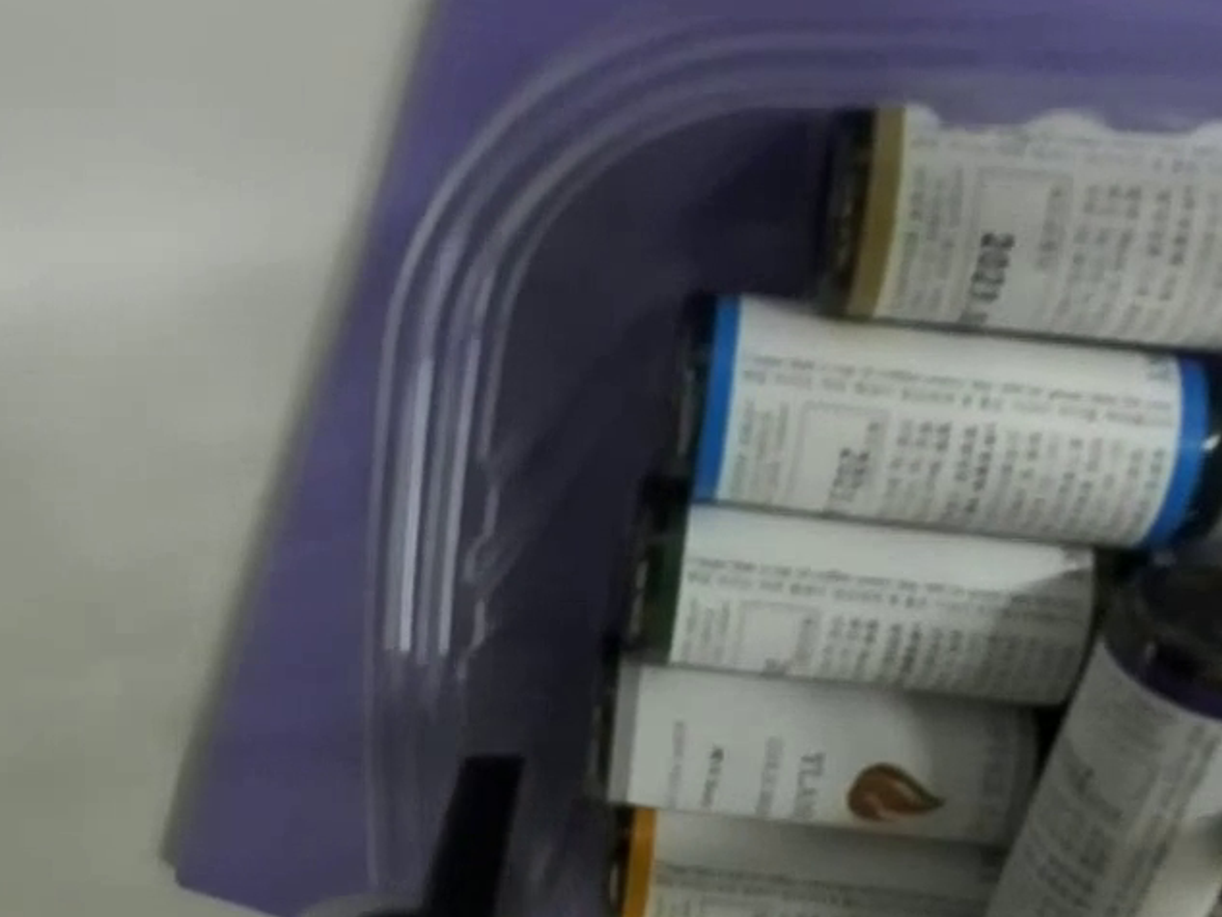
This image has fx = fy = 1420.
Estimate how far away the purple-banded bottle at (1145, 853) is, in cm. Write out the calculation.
True size: about 2.3 cm
Edge pixels: (1028, 805), (1221, 884)
Size in the image = sqrt((1221 - 1028)^2 + (884 - 805)^2) = 209 px
Distance = focal length * true size / size in the image = 1420 * 2.3 / 209 = 15.6 cm
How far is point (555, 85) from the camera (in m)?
0.166
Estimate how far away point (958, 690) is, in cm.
17.9
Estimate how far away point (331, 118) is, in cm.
17.1
